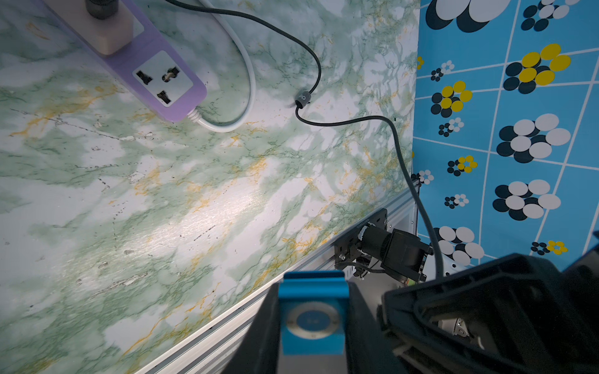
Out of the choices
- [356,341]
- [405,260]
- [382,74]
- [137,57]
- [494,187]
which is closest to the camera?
[356,341]

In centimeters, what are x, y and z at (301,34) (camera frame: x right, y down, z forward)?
(-1.2, -20.0, 31.6)

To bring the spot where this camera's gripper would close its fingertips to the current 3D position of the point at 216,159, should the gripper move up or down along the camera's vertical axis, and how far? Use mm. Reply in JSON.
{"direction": "up", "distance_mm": 70}

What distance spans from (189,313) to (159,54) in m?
0.281

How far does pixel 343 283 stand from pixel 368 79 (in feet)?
1.440

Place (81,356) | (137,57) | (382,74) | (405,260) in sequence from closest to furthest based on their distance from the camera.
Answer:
(137,57) < (81,356) < (405,260) < (382,74)

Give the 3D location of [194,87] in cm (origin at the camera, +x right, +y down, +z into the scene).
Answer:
(-11.5, -8.3, 20.9)

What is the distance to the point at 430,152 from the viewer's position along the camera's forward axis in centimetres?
64.9

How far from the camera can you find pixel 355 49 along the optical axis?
399 millimetres

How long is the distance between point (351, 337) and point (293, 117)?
0.291m

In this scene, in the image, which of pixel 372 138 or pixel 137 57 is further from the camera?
pixel 372 138

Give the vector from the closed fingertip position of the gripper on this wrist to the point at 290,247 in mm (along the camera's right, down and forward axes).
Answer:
(-33, 67, 272)

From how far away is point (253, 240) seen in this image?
0.315 metres

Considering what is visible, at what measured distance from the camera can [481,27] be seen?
50.5 cm

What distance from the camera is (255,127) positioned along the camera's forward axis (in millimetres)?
289

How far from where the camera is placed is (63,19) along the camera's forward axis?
0.476 ft

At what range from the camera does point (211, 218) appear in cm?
26.7

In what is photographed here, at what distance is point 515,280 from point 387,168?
465mm

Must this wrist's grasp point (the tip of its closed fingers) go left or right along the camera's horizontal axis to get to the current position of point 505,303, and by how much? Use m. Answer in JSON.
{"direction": "right", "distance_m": 0.099}

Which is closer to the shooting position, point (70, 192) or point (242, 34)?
point (70, 192)

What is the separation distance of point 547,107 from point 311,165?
539 mm

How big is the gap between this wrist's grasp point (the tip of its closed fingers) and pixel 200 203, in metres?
0.209

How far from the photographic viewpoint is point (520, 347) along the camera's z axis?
0.311 feet

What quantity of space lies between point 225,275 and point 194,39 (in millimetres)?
278

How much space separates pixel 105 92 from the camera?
7.39 inches

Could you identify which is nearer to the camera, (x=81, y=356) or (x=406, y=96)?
(x=81, y=356)

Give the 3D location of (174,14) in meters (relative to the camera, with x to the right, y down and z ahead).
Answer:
(-0.137, -0.153, 0.211)
